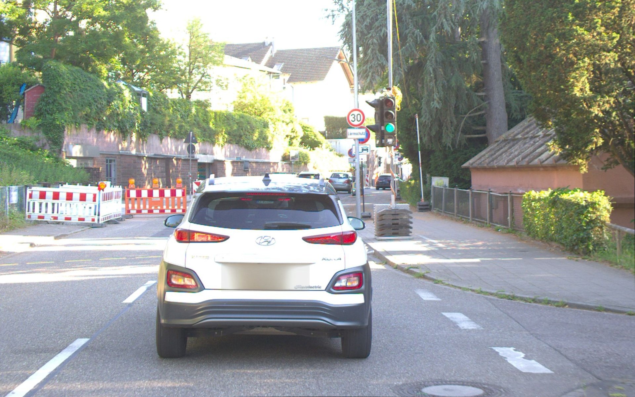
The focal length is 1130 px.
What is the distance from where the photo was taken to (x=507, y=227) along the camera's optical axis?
27790mm

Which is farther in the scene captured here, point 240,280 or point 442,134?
point 442,134

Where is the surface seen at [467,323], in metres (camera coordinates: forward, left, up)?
(12.48, -1.68, -1.41)

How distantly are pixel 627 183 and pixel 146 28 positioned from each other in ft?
115

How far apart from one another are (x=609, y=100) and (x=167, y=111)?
4967 cm

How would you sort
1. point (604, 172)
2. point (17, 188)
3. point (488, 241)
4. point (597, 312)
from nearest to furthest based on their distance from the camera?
point (597, 312)
point (488, 241)
point (604, 172)
point (17, 188)

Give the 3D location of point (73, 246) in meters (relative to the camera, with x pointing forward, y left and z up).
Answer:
(24.78, 5.30, -1.13)

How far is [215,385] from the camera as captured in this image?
8.59 meters

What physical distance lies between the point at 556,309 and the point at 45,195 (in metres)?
22.8

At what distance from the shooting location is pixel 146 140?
61719 millimetres

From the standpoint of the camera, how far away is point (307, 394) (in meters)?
8.25

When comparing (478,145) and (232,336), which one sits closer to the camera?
(232,336)

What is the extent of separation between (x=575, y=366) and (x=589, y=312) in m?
4.76

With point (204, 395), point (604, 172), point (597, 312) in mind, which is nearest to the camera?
point (204, 395)

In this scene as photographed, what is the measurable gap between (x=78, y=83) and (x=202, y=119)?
24.9 meters

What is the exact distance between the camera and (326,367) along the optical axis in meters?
9.34

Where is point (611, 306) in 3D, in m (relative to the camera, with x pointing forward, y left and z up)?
(14.16, -3.70, -1.39)

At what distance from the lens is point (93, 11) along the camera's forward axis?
183ft

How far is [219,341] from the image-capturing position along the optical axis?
9.06 m

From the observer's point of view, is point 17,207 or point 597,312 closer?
point 597,312

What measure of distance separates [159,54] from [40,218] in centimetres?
3823

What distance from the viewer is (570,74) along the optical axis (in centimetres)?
1996

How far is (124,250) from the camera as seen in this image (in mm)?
23465
